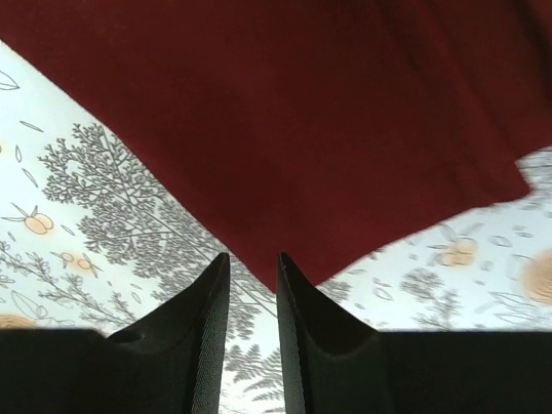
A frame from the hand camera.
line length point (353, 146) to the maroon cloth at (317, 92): 1.0 inches.
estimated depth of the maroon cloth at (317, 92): 5.4 inches.
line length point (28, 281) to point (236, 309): 4.6 inches.
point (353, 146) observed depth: 5.9 inches.
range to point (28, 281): 8.4 inches.
